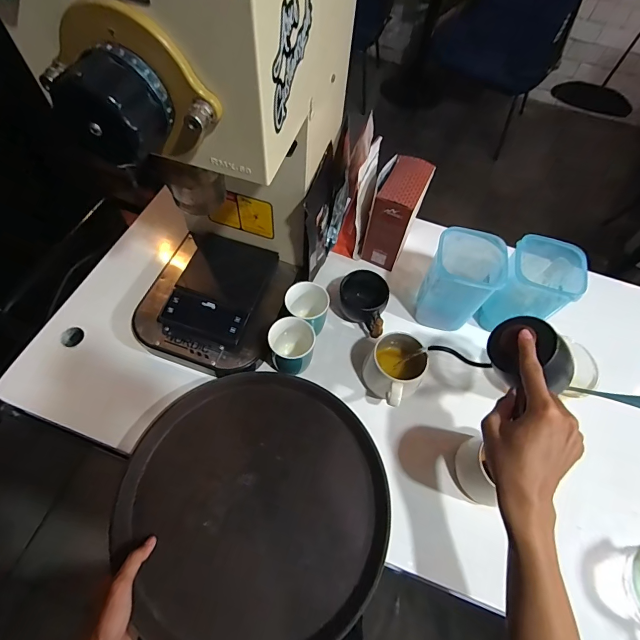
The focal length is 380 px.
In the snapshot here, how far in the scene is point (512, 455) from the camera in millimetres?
348

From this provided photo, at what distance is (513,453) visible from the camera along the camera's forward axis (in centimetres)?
34.7

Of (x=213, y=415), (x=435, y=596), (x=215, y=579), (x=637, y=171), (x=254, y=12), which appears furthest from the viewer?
(x=637, y=171)

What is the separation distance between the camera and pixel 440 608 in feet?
3.609

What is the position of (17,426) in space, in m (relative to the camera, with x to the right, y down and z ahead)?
(-1.027, 0.361, 1.274)

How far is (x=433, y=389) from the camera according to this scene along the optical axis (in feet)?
1.967

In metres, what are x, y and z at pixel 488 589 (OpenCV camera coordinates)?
(0.201, 0.322, 0.449)

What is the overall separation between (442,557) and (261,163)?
513mm

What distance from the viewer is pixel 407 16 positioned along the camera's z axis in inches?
87.33

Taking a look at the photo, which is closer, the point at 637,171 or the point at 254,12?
the point at 254,12

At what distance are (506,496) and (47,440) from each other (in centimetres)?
148.0

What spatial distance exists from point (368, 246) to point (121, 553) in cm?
56.8

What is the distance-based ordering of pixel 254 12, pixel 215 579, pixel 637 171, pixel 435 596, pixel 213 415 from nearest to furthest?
pixel 254 12, pixel 215 579, pixel 213 415, pixel 435 596, pixel 637 171

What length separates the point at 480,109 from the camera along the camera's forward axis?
1986 mm

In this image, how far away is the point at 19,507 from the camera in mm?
1233

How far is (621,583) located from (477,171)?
196.0 cm

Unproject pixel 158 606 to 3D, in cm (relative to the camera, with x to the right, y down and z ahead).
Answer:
(-18.9, 33.6, 44.0)

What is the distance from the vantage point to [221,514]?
19.31 inches

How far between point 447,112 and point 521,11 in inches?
19.80

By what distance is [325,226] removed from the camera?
608 millimetres

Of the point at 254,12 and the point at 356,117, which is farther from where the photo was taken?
the point at 356,117

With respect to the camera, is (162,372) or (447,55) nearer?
(162,372)

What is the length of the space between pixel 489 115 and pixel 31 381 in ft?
7.527
